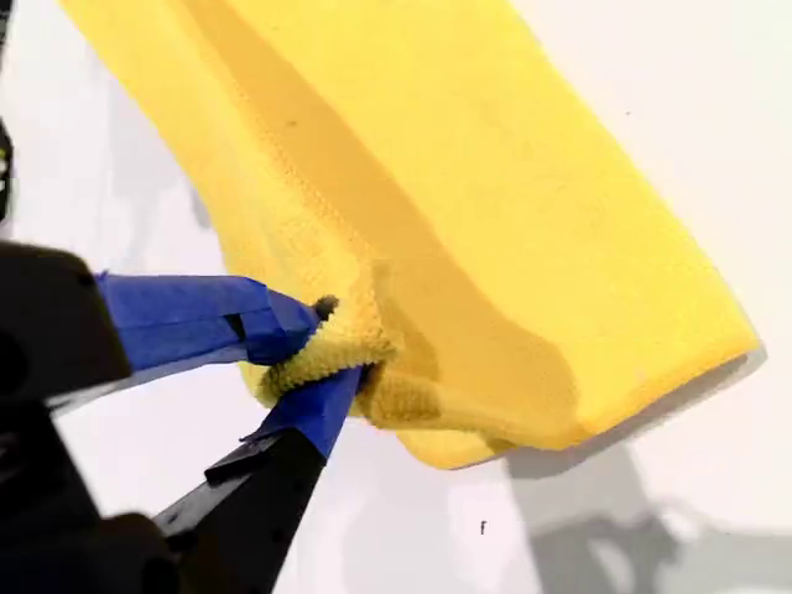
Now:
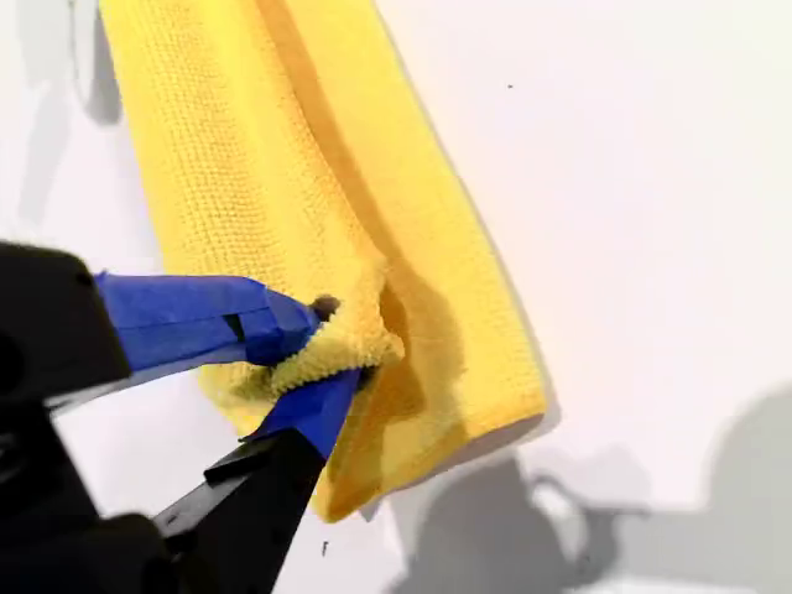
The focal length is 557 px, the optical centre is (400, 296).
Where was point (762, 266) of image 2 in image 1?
out of view
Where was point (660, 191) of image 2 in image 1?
out of view
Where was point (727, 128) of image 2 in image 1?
out of view
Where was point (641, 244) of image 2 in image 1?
out of view
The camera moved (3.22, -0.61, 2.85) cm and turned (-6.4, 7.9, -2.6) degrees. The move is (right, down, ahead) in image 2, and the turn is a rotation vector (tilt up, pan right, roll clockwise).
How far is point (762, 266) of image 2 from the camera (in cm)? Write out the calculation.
In image 1: out of view, so can't triangulate
Depth by eye ≈ 12.0 cm
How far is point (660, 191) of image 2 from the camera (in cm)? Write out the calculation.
In image 1: out of view, so can't triangulate
Depth by eye ≈ 13.1 cm
